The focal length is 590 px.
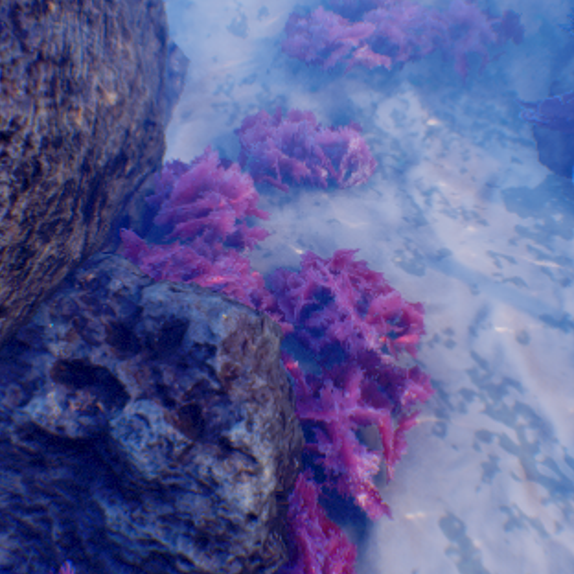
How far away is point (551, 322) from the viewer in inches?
227

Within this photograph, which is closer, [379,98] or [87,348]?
[87,348]

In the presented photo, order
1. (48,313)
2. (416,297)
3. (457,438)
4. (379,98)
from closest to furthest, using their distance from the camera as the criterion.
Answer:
(48,313) → (457,438) → (416,297) → (379,98)

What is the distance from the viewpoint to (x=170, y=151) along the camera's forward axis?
764cm

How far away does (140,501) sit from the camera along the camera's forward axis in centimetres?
342

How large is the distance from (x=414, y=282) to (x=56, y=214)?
12.6 ft

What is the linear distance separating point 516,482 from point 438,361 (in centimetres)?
122

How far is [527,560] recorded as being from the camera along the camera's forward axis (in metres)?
4.18

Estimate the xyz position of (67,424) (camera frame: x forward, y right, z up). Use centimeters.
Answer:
(354, -126, -78)

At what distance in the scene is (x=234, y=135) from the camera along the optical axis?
803 cm

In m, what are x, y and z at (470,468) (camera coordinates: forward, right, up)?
(4.66, 1.44, -1.40)

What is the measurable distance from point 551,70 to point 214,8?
545cm

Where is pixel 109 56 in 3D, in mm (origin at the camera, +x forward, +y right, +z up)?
(3841, -1167, 1536)

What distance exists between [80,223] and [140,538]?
186cm

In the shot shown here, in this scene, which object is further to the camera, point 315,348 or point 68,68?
point 315,348

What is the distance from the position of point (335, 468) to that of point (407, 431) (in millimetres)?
834

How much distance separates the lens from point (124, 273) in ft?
13.0

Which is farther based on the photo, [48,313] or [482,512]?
[482,512]

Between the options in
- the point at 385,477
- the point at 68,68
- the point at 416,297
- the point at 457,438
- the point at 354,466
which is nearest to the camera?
the point at 68,68

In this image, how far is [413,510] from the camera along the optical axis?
4.38 meters

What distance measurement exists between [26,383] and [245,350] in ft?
4.26

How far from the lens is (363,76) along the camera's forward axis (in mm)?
8615

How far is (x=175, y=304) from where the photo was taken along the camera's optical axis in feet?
12.2
